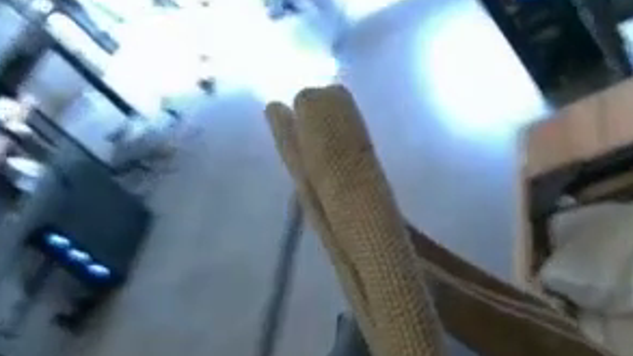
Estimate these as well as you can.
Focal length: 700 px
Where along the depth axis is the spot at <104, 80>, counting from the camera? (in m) 4.306 m.
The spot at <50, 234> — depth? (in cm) 327.5 cm.
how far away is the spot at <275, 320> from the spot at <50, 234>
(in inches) 55.9 in.
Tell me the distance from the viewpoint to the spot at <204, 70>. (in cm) 466.9 cm.
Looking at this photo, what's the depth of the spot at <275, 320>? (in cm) 240.9 cm.
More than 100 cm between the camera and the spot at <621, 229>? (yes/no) No.
